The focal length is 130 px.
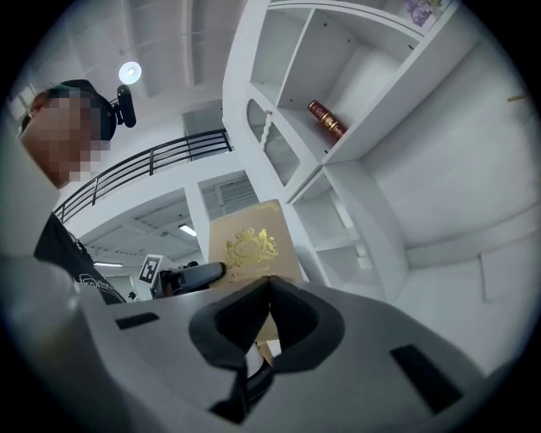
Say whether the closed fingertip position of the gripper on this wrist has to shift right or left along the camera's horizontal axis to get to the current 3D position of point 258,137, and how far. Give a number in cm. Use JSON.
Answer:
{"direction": "left", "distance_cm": 6.2}

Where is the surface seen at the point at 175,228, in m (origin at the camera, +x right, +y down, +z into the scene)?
(-2.583, 0.375, 2.991)

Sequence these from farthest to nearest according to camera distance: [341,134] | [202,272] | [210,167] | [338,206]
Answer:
[210,167]
[338,206]
[341,134]
[202,272]

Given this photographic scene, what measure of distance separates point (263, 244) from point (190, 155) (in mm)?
2818

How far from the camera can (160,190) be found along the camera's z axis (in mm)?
1521

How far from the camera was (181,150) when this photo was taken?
6.968ft

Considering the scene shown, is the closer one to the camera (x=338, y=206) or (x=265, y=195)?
(x=338, y=206)

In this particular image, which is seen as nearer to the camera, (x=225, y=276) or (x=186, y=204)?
(x=225, y=276)

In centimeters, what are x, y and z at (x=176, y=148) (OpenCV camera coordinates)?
(-192.2, -135.7, 208.1)

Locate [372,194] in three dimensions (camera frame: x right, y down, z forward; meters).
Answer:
(0.363, -0.075, 0.383)

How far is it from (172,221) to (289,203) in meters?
3.211

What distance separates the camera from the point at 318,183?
0.459 meters

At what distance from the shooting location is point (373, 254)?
300mm

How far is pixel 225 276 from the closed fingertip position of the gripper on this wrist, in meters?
0.119

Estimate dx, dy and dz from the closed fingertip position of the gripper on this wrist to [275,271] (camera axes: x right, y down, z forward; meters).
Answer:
(0.014, 0.031, 0.073)

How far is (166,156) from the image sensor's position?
6.558 feet

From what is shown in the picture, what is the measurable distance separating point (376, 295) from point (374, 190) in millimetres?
388

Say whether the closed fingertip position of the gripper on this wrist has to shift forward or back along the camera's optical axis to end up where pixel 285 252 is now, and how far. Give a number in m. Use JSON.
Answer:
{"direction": "forward", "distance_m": 0.082}

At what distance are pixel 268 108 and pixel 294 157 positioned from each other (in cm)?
25.4

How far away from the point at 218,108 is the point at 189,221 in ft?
10.584

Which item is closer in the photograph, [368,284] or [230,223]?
[230,223]

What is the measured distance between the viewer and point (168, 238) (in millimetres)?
3226

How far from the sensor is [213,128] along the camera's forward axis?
3.188 m

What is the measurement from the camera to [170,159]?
2017 millimetres

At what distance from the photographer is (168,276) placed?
0.177 metres

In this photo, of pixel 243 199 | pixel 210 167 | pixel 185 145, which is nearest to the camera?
pixel 210 167

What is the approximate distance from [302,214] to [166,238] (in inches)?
168.46
